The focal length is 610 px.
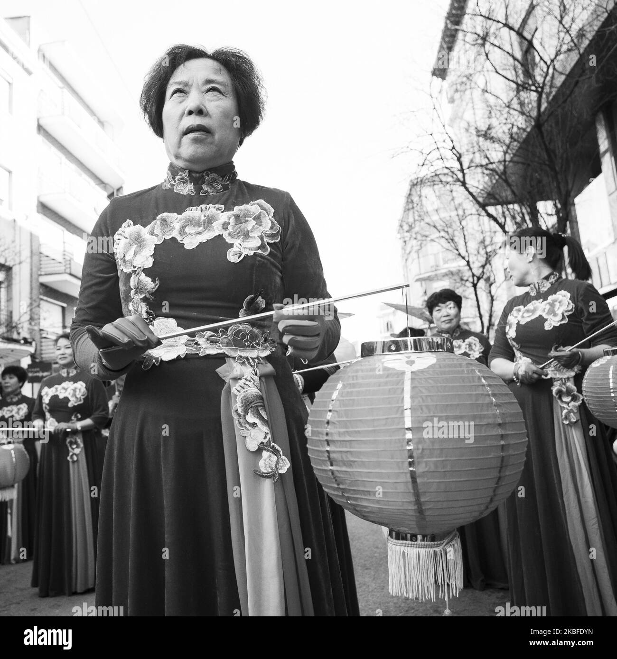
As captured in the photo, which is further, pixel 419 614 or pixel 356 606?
pixel 419 614

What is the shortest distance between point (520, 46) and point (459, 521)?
5349 mm

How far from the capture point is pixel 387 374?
1172mm

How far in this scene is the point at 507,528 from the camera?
9.50 ft

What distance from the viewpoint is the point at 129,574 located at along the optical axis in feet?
3.93

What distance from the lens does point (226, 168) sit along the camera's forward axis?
149cm

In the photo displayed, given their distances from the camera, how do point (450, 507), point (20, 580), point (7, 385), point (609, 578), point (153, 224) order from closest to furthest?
point (450, 507) < point (153, 224) < point (609, 578) < point (20, 580) < point (7, 385)

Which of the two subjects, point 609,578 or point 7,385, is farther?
point 7,385

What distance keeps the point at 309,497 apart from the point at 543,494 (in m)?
1.84

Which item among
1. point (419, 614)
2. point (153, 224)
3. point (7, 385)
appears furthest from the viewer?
point (7, 385)

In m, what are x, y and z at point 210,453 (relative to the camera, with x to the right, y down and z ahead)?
(-0.20, 0.25, 1.24)

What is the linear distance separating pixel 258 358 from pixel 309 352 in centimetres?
14

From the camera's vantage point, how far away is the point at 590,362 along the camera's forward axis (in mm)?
2764

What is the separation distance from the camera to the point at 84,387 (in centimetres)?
491

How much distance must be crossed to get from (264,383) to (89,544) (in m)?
4.02

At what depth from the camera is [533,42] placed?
18.6ft

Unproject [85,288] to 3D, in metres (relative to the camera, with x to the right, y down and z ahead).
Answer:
(-0.53, -0.10, 1.44)

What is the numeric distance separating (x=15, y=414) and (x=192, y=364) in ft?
17.4

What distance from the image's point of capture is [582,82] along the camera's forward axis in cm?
571

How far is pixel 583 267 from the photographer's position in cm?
326

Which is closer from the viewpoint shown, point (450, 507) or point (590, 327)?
point (450, 507)

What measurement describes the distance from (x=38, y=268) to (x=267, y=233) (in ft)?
48.9

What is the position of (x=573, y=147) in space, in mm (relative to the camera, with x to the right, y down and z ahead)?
(2704, -1860, 6184)
